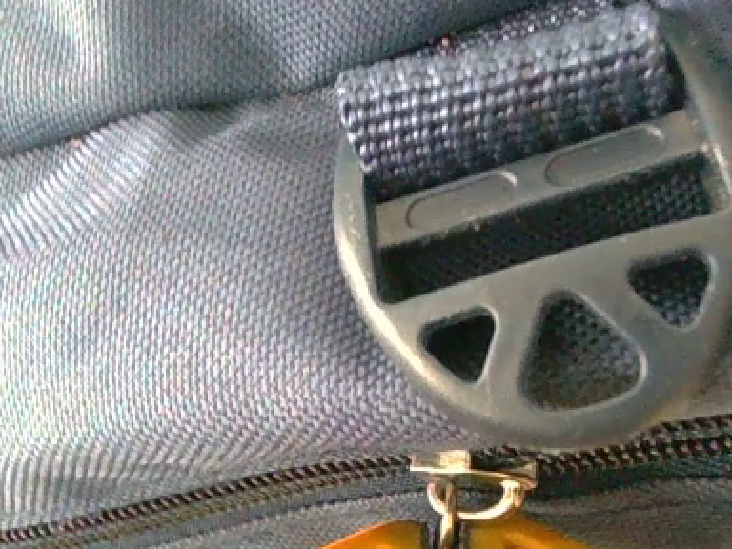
<question>Where in the image do you see the black plastic buckle, and how far from the camera (in mm)? Format: JSON</question>
<answer>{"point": [544, 305], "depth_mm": 64}</answer>
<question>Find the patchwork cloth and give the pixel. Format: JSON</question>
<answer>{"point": null}</answer>
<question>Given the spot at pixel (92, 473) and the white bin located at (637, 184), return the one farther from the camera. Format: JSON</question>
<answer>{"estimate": null}</answer>
<question>Depth reading at the spot at pixel (20, 69)? (in mm) A rough figure will do. Format: JSON</question>
<answer>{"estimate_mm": 108}</answer>
<question>Please estimate how far the spot at pixel (0, 391) lies from the spot at pixel (614, 542). (in mm) A rough figure will do. Format: JSON</question>
<answer>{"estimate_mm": 81}</answer>
